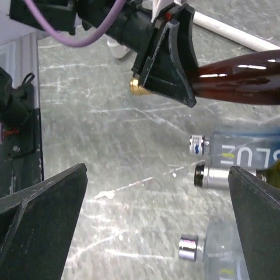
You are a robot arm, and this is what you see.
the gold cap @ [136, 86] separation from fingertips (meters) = 0.261
